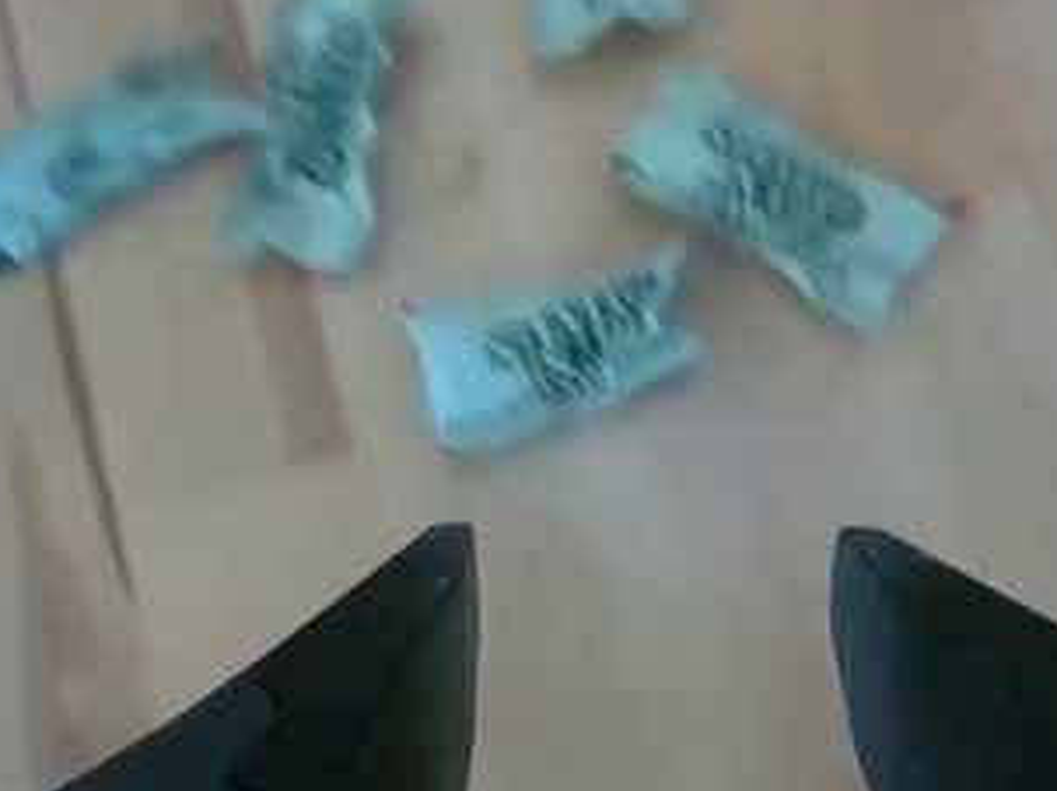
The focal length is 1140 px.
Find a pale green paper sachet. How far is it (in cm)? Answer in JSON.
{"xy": [712, 159], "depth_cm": 19.9}
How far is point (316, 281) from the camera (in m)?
0.21
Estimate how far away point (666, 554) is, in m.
0.20
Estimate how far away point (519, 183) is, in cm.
20.9
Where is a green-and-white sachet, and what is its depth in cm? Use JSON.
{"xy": [302, 211], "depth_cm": 20.4}
